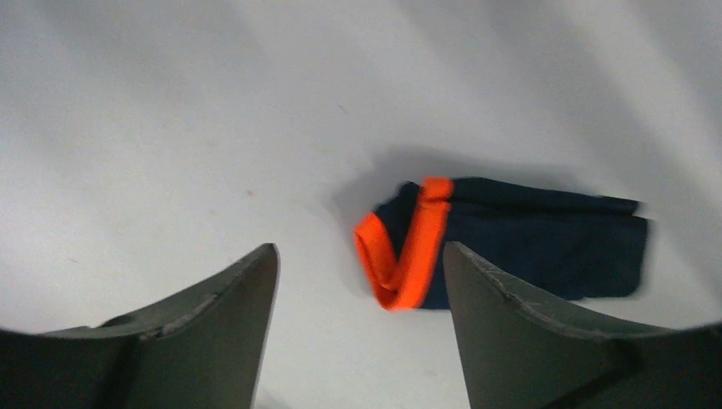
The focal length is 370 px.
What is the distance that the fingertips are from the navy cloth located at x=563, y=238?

Estimated at 22.3cm.

